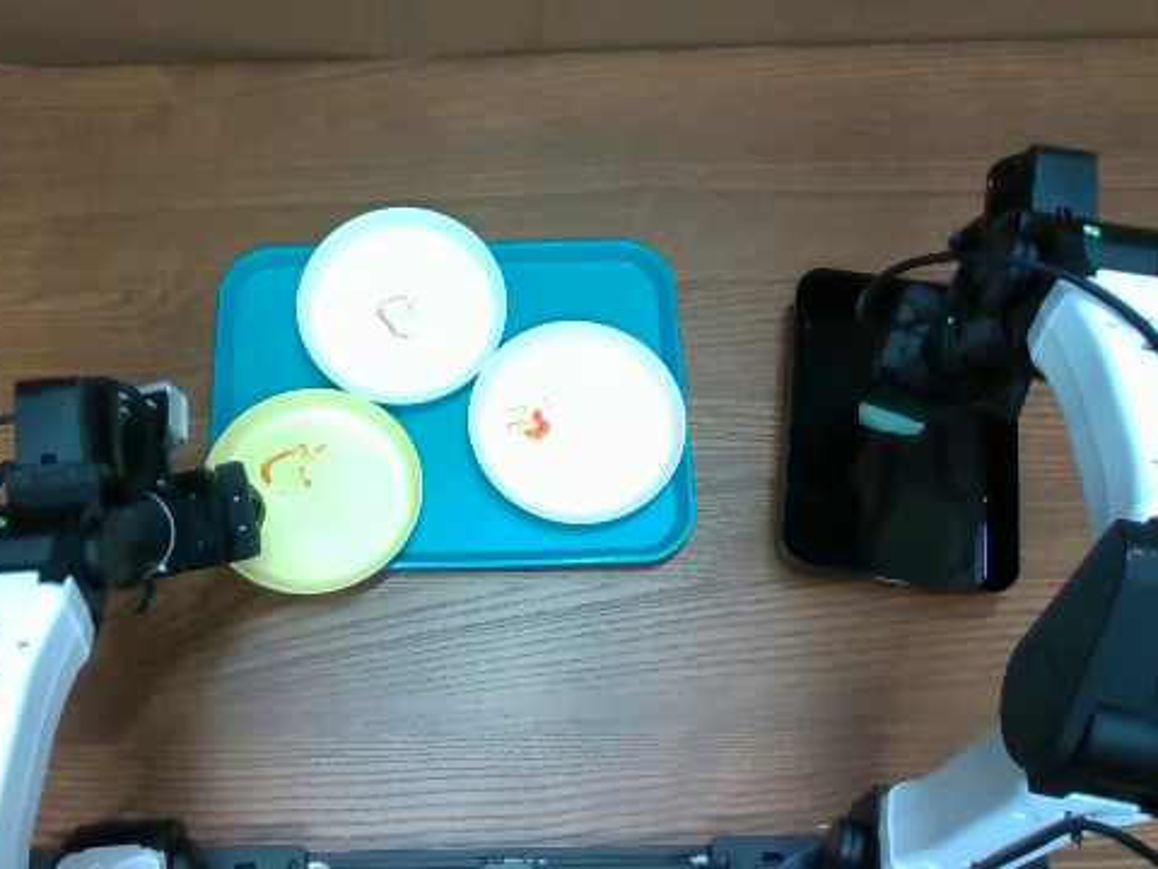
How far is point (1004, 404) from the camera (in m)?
0.754
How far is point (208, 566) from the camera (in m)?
0.728
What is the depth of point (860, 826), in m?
0.704
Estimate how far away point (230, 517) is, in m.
0.746
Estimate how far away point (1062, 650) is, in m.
0.472
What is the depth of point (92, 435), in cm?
64.1
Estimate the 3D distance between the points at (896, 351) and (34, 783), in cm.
60.7
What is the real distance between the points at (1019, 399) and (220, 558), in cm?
55.3
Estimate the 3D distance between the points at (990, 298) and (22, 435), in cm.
55.2
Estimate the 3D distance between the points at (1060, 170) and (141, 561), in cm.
60.3
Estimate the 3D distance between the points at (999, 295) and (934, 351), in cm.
12.8
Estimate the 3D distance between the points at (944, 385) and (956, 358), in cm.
4.0
